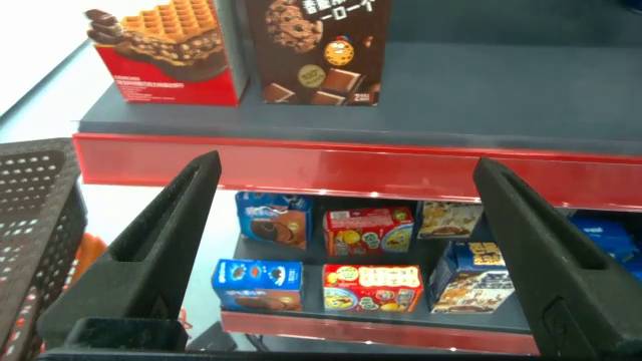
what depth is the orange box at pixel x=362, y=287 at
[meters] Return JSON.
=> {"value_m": 0.497}
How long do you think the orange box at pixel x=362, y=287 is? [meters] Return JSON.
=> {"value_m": 0.149}
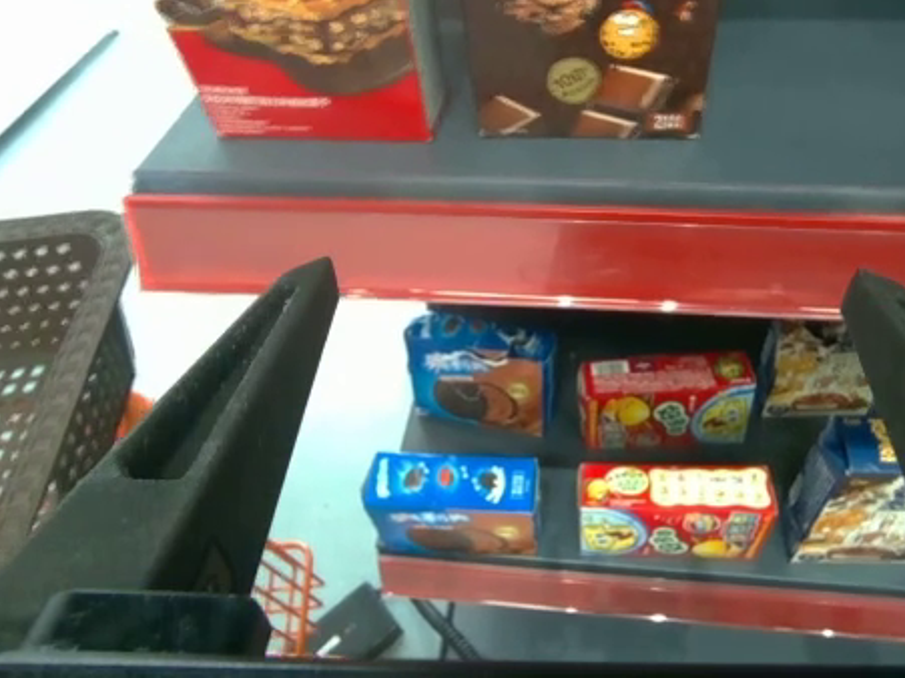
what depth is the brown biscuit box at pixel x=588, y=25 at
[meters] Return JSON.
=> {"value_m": 0.233}
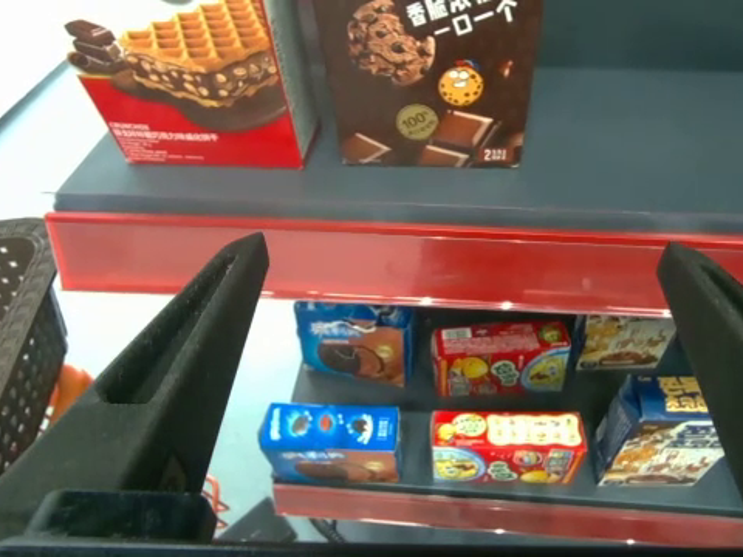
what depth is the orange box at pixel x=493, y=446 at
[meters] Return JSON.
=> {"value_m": 0.496}
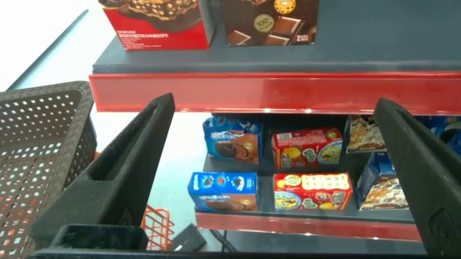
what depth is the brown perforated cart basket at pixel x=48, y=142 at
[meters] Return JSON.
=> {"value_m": 0.381}
